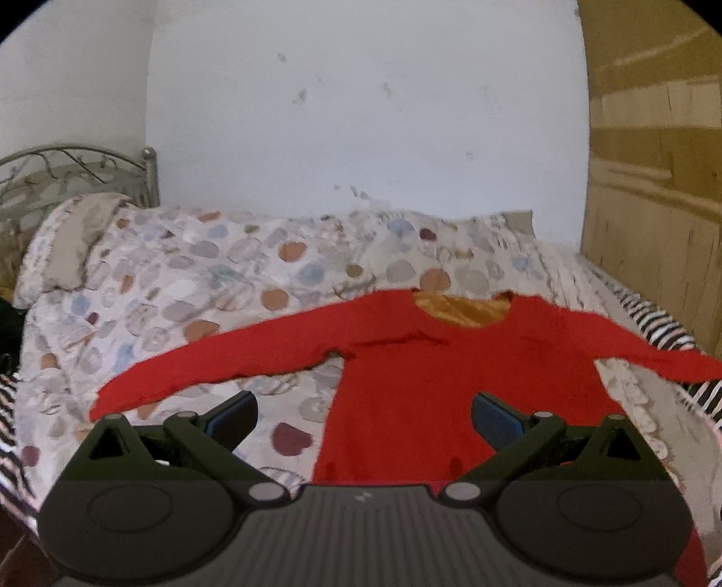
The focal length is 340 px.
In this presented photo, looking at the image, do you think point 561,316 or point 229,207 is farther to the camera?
point 229,207

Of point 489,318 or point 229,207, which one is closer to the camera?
point 489,318

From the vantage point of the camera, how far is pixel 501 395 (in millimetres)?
358

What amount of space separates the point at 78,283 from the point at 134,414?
0.504 m

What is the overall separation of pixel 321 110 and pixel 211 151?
0.622m

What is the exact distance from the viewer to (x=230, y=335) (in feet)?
1.632

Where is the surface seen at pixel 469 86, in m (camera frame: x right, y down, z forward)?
(0.468, -1.014, 1.190)

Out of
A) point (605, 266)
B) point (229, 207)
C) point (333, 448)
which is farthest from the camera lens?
point (229, 207)

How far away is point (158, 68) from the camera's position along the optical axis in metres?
1.259

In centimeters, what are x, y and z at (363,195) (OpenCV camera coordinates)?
(-0.4, -54.5, 148.6)

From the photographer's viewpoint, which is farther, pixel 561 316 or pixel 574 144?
pixel 574 144

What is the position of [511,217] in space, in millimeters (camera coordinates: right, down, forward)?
(578, -375, 1193)

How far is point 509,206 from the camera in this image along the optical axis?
1.397 m

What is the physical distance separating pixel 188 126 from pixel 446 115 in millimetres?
1329

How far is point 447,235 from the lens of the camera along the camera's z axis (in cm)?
75.5

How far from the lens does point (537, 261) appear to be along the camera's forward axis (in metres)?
0.687

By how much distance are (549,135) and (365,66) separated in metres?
0.902

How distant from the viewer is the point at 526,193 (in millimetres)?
1357

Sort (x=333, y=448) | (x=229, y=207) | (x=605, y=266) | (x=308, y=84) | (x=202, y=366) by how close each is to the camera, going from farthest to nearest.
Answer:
(x=229, y=207), (x=308, y=84), (x=605, y=266), (x=202, y=366), (x=333, y=448)

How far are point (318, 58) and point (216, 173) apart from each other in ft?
2.565

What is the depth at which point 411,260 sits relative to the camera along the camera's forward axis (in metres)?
0.664

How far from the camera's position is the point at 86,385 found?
43.0 centimetres

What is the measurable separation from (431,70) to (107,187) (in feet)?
5.423
